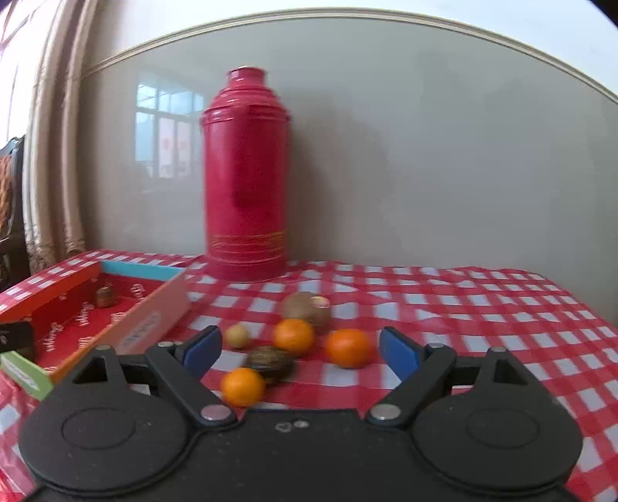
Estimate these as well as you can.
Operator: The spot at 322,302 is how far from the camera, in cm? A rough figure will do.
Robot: That's 31 cm.
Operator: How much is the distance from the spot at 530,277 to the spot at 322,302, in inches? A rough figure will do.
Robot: Best guess: 19 in.
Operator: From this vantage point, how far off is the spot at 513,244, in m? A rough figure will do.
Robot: Close to 0.51 m.
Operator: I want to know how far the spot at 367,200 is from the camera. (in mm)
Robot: Approximately 537 mm.
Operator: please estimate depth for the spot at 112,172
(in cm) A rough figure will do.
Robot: About 59 cm from the camera.
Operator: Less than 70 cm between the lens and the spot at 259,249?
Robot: yes
